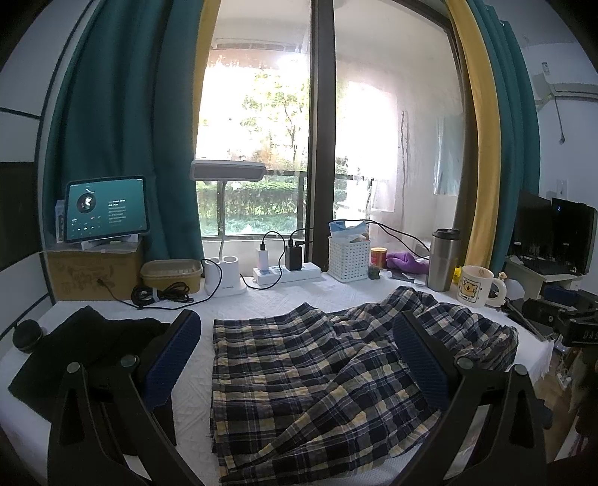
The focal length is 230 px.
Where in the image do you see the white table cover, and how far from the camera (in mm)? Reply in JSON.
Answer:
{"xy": [262, 299], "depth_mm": 531}

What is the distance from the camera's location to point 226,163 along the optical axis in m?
0.41

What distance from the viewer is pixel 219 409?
0.609ft

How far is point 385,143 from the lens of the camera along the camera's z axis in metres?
0.72

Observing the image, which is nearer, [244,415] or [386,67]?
[244,415]

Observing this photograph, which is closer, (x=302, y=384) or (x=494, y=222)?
(x=302, y=384)

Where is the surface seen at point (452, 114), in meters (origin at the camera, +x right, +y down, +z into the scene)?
(0.718, -0.612, 0.751)

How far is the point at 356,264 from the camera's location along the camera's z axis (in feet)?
2.08

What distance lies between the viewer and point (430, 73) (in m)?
0.68

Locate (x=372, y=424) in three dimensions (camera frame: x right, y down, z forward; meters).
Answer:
(0.076, 0.179, 0.170)

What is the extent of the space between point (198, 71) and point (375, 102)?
1.946 ft

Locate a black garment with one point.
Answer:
(90,344)

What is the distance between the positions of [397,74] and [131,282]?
1.12 m

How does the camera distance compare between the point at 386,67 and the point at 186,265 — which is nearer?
the point at 186,265

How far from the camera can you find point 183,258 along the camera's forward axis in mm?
595

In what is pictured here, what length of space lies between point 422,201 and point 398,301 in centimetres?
60.0

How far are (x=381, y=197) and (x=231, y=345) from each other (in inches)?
26.93

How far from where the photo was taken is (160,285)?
0.47m

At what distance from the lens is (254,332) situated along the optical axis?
0.39 metres
